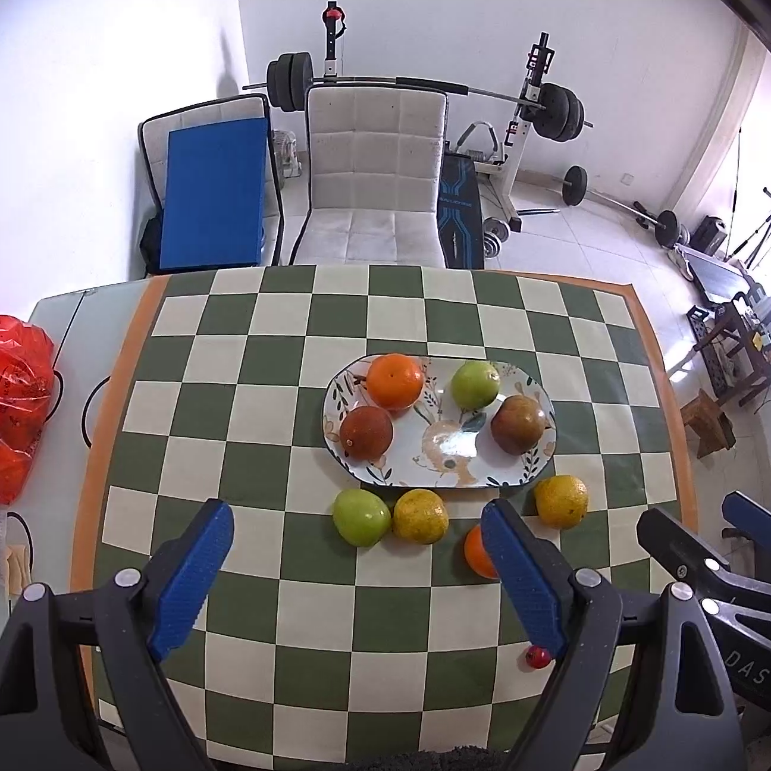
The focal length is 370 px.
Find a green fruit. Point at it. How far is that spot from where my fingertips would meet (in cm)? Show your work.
Where the fingertips would meet: pixel (354, 496), depth ≈ 13.1 cm
Green fruit: pixel (359, 514), depth ≈ 32.9 cm
Ahead = object depth - fingertip depth = 32.9 - 13.1 = 19.8 cm
Right of the fingertips ≈ 0.5 cm
Down from the fingertips ≈ 7.0 cm
Straight-line distance = sqrt(ahead^2 + right^2 + down^2) = sqrt(19.8^2 + 0.5^2 + 7.0^2) = 21.0 cm
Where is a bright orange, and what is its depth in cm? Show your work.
Location: (396, 377)
Edges: (368, 373), (421, 389)
Apparent span = sqrt((421 - 368)^2 + (389 - 373)^2) = 55 px
True span ≈ 5.9 cm
Depth = focal length * true span / apparent span = 370 * 5.9 / 55 = 39.7 cm
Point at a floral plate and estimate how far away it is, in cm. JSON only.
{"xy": [442, 444], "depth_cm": 39.8}
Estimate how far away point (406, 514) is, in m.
0.327
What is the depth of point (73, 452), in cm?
39.5
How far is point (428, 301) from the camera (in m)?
0.493
